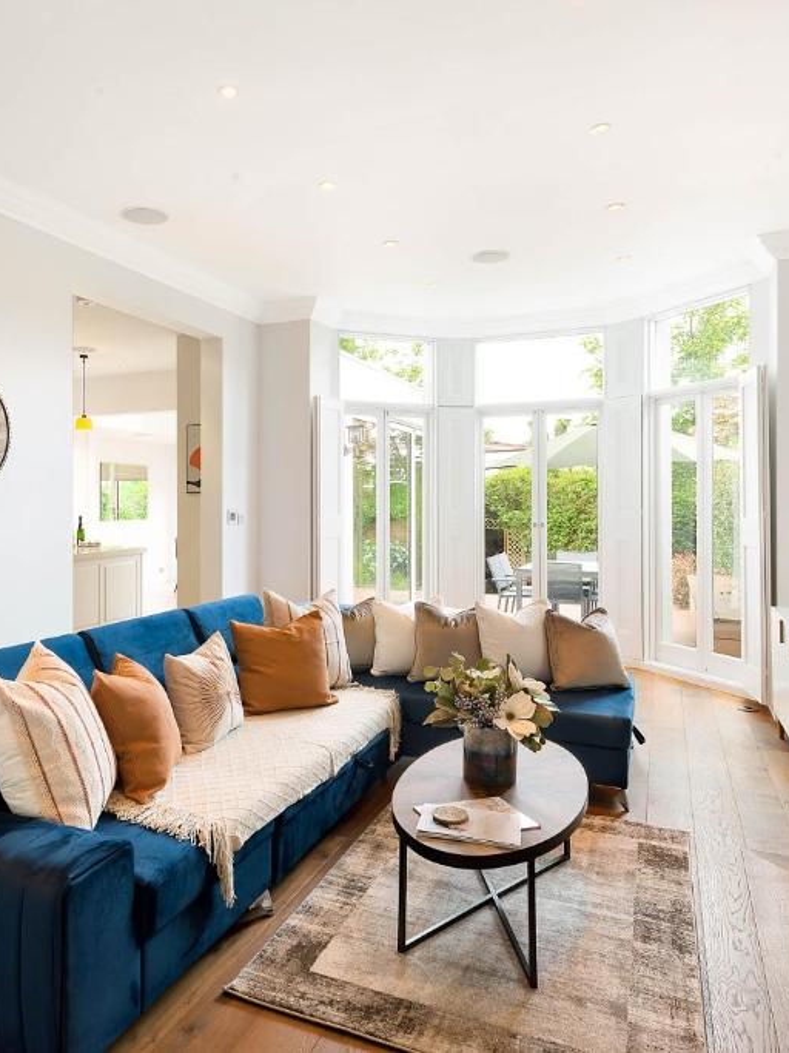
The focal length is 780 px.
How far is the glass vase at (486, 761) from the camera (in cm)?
257.2
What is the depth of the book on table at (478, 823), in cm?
225.6
